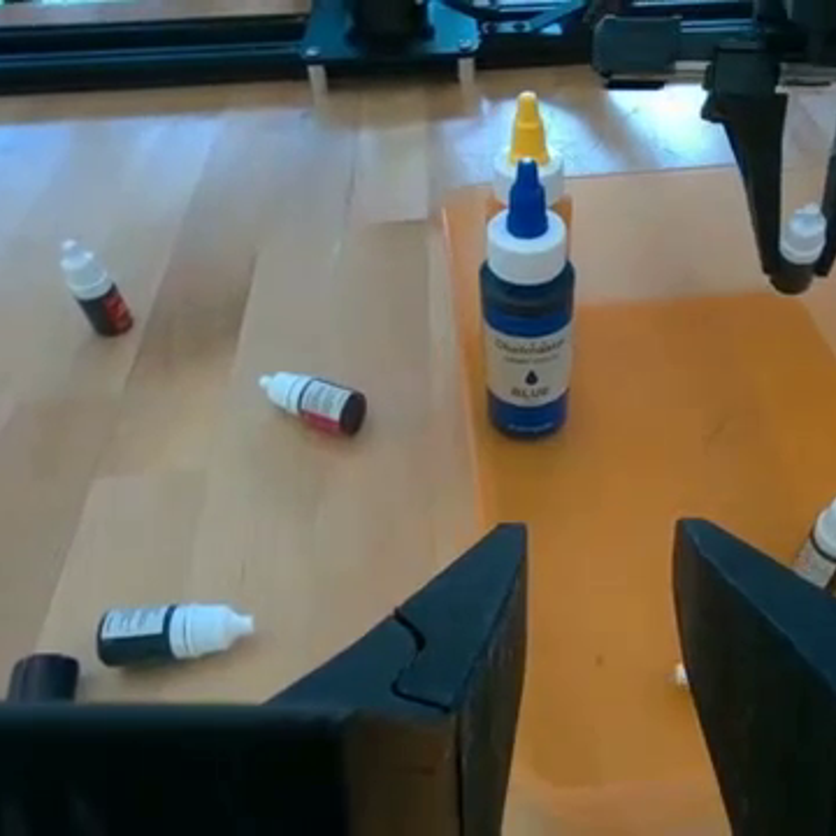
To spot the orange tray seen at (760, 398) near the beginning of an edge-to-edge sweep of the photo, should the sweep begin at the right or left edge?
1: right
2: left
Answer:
1
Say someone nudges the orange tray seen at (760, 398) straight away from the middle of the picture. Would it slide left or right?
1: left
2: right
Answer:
2
